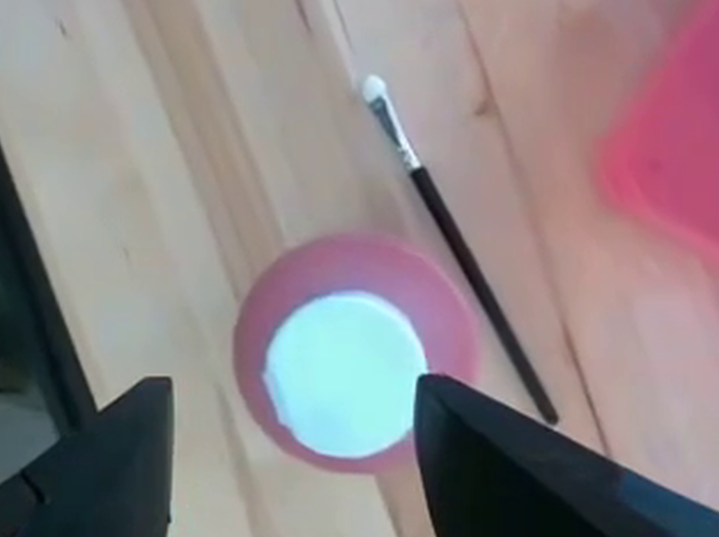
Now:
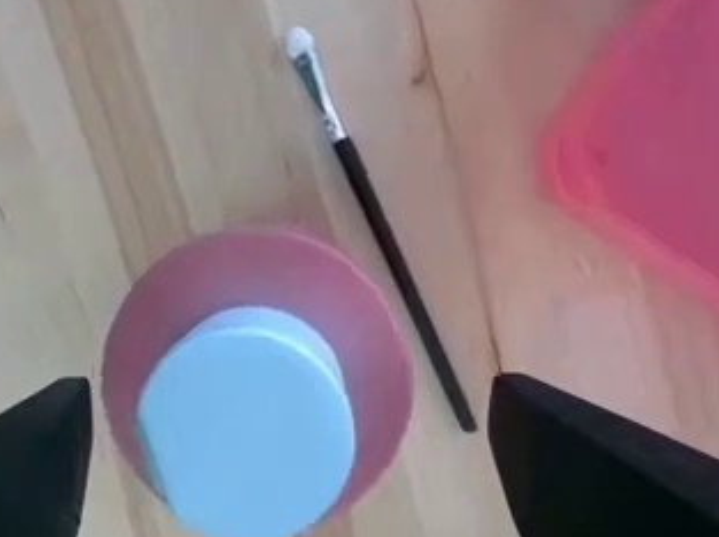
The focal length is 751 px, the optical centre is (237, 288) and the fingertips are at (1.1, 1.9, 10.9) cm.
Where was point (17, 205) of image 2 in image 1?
[139, 246]
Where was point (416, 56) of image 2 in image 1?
[478, 91]
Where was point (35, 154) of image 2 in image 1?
[151, 198]
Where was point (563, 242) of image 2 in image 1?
[628, 246]
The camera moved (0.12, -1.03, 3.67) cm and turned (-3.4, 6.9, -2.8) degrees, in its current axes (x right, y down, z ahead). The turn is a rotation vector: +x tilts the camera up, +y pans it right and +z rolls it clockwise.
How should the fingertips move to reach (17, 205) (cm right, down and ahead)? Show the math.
Match in image 1: (139, 246)
Lens distortion: small
With the camera's turn undone = (139, 246) rotated by (3.4, -6.9, 2.8) degrees = (48, 192)
Parallax in x = 48 - 17 = 31 px
Pixels from centre = 48 - 237 = -189 px
Depth = (focal length · move right - pixels from centre · move ahead) / parallax = (751 · 0.12 - (-189) · 3.67) / 31 = (90.12 - (-693.63)) / 31 = 783.75 / 31 = 25.3 cm
Right of the camera = (x - centre x) · depth / focal length = (17 - 237) · 25.3 / 751 = -7.4 cm
Down from the camera = (y - centre y) · depth / focal length = (205 - 288) · 25.3 / 751 = -2.8 cm
From the fingertips = (right, down, depth) - fingertips = (-7.4, -2.8, 25.3) - (1.1, 1.9, 10.9) = (-8.5, -4.7, 14.4) cm
Is that point where the fingertips would close? no
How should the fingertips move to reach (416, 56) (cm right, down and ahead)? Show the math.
Match in image 1: (478, 91)
Lens distortion: small
With the camera's turn undone = (478, 91) rotated by (3.4, -6.9, 2.8) degrees = (395, 59)
Parallax in x = 395 - 416 = -21 px
Pixels from centre = 395 - 237 = 158 px
Depth = (focal length · move right - pixels from centre · move ahead) / parallax = (751 · 0.12 - 158 · 3.67) / (-21) = (90.12 - 579.86) / (-21) = -489.74 / (-21) = 23.3 cm
Right of the camera = (x - centre x) · depth / focal length = (416 - 237) · 23.3 / 751 = 5.6 cm
Down from the camera = (y - centre y) · depth / focal length = (56 - 288) · 23.3 / 751 = -7.2 cm
From the fingertips = (right, down, depth) - fingertips = (5.6, -7.2, 23.3) - (1.1, 1.9, 10.9) = (4.5, -9.1, 12.4) cm
Is that point where the fingertips would close? no
